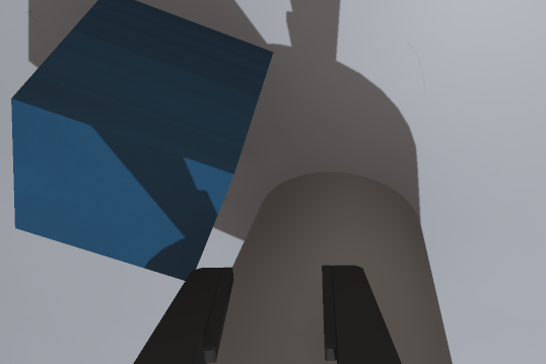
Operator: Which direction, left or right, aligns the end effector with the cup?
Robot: right
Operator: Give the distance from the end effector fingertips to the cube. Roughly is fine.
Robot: roughly 0.05 m
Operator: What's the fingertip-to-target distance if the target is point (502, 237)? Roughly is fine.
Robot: roughly 0.10 m
